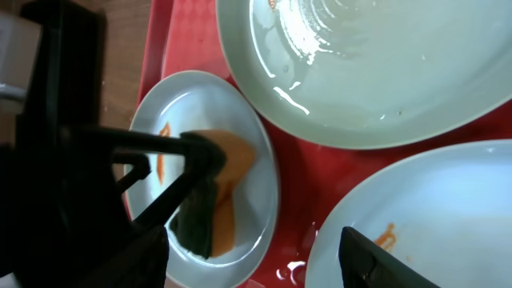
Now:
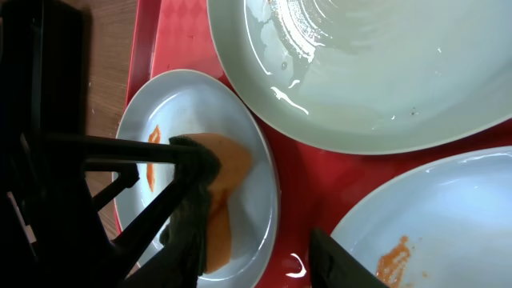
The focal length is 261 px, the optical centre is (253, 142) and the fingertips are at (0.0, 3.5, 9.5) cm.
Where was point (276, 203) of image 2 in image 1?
[277, 195]
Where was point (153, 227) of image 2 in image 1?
[167, 211]
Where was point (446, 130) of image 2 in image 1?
[429, 126]
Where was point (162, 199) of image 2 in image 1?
[175, 187]
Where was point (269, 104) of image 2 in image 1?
[272, 103]
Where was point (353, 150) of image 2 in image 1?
[346, 145]
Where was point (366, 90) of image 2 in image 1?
[359, 91]
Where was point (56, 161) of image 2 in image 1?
[90, 148]
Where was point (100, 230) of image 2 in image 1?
[123, 209]
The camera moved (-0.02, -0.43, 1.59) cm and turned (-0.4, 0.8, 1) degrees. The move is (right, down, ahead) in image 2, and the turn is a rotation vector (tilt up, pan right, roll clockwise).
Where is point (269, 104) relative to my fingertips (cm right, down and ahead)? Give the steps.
In image 1: (272, 103)
Lens distortion: small
Corrected for the turn = (272, 103) rotated by (0.4, -0.8, -1) degrees = (268, 101)
Shift in y = 101 - 104 = -3 px, too small to triangulate
Depth ≈ 16.2 cm
Right of the camera = (x - centre x) * depth / focal length = (269 - 253) * 16.2 / 261 = 1.0 cm
Down from the camera = (y - centre y) * depth / focal length = (104 - 142) * 16.2 / 261 = -2.4 cm
Offset = (right, down, depth) - fingertips = (1.0, -2.4, 16.2) - (0.0, 3.5, 9.5) = (1.0, -5.9, 6.7) cm
Between the fingers? no
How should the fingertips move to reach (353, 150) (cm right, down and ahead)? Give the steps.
In image 1: (346, 145)
Lens distortion: small
Corrected for the turn = (346, 145) rotated by (0.4, -0.8, -1) degrees = (342, 142)
Shift in x = 342 - 353 = -11 px
Pixels from centre = 342 - 253 = 89 px
Depth = (focal length * move right - pixels from centre * move ahead) / shift = (261 * (-0.02) - 89 * 1.59) / (-11) = (-5.22 - 141.51) / (-11) = -146.73 / (-11) = 13.3 cm
Right of the camera = (x - centre x) * depth / focal length = (353 - 253) * 13.3 / 261 = 5.1 cm
Down from the camera = (y - centre y) * depth / focal length = (150 - 142) * 13.3 / 261 = 0.4 cm
Offset = (right, down, depth) - fingertips = (5.1, 0.4, 13.3) - (0.0, 3.5, 9.5) = (5.1, -3.1, 3.8) cm
Between the fingers? no
